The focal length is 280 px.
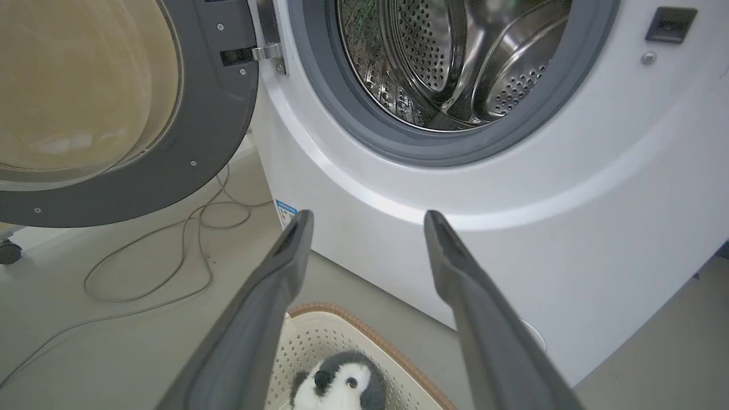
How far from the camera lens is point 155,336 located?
1.703 feet

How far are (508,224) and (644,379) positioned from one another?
0.407 meters

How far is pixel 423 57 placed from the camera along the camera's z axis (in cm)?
65.4

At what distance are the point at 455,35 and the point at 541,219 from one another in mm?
483

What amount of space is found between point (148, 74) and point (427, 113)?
56.7cm

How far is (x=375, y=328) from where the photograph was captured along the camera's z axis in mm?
507

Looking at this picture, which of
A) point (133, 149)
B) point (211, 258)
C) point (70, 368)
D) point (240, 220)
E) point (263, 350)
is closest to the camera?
point (263, 350)

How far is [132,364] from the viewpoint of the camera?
0.477 m

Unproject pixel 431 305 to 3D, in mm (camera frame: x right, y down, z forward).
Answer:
(115, 177, 477)

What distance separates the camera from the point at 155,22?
296mm

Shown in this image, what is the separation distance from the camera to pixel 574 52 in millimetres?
212

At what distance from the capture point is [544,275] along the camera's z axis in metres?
0.312

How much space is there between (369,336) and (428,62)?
1.960ft

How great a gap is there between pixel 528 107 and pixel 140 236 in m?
0.930

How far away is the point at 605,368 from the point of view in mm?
439

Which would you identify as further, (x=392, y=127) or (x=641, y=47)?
(x=392, y=127)

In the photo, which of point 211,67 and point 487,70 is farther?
point 487,70

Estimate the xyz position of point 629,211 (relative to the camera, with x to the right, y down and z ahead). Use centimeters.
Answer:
(22.5, 0.8, 23.0)

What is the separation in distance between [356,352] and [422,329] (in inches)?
6.68

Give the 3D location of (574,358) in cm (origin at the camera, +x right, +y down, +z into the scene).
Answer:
(27.1, 20.2, 35.0)

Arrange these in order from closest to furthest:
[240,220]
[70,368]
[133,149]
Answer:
[133,149] < [70,368] < [240,220]

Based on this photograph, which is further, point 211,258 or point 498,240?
point 211,258

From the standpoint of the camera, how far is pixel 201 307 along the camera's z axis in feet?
1.858
